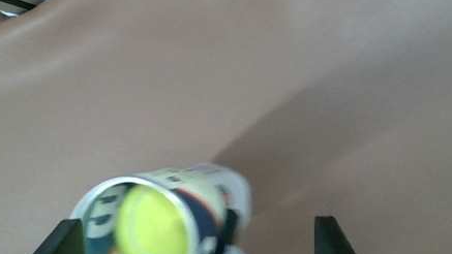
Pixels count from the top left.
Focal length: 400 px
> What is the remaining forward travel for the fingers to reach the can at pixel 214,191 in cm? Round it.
11
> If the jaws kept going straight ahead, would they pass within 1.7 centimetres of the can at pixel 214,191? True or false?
false
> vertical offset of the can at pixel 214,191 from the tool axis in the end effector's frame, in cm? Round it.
down 3
